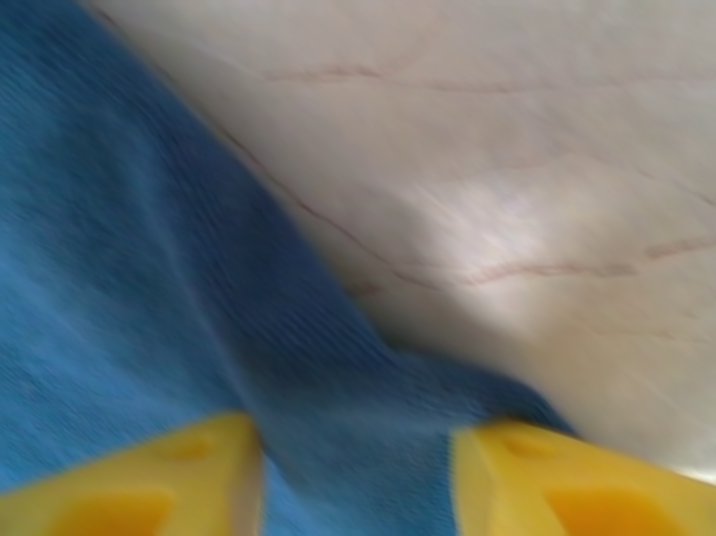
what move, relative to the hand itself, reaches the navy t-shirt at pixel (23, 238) 0.038 metres left, then 0.033 metres up, then 0.002 metres back
